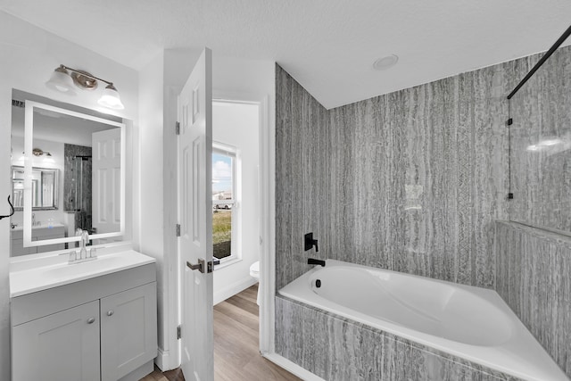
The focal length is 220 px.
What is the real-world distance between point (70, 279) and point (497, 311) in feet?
8.74

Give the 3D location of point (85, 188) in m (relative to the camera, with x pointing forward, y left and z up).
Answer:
(1.59, 1.47, 0.01)

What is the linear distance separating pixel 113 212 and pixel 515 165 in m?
3.12

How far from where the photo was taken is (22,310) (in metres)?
1.05

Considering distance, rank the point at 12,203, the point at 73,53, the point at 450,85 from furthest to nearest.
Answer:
the point at 450,85, the point at 73,53, the point at 12,203

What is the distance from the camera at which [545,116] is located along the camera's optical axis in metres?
1.31

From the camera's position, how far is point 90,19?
4.28 feet

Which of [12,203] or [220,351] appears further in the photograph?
[220,351]

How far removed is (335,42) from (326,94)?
0.75 metres

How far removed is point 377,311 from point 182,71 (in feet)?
8.69

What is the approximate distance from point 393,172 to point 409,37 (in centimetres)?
115

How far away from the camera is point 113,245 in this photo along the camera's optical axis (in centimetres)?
170

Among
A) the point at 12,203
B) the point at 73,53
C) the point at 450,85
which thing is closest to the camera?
the point at 12,203

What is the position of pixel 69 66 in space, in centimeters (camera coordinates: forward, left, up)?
(150, 150, 86)

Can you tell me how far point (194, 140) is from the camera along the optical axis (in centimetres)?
127

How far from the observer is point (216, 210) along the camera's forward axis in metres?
3.04

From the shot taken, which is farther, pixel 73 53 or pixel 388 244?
pixel 388 244

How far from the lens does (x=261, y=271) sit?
5.83ft

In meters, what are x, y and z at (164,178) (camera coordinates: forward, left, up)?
(1.59, 0.89, 0.09)

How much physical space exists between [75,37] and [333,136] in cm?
228

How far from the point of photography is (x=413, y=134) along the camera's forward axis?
2074mm

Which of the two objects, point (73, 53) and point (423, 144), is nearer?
point (73, 53)

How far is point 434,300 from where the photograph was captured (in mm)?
1848
